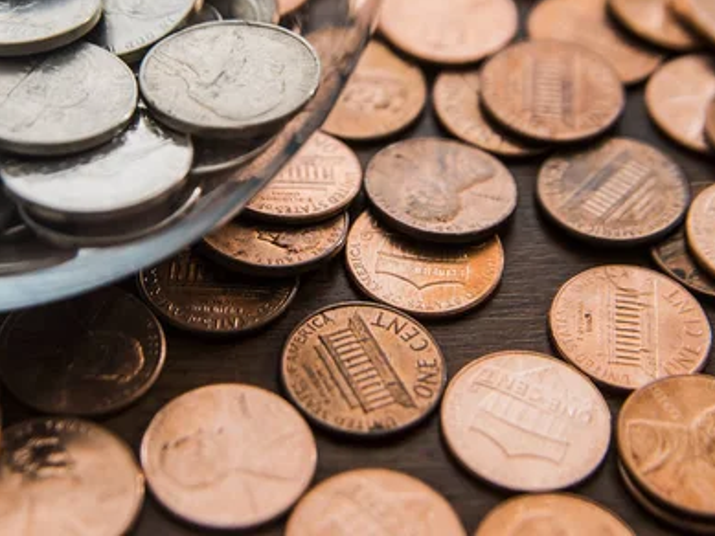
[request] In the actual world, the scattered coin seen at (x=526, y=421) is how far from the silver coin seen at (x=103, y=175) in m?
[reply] about 0.05 meters
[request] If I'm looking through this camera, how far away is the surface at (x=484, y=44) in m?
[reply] about 0.24 meters
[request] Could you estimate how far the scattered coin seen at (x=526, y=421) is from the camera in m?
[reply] about 0.19 meters
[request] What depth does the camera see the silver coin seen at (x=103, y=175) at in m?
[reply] about 0.19 meters
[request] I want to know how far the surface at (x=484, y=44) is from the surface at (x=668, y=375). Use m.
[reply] about 0.06 meters
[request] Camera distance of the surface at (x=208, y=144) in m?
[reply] about 0.19 meters
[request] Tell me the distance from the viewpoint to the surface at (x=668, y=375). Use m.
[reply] about 0.20 meters
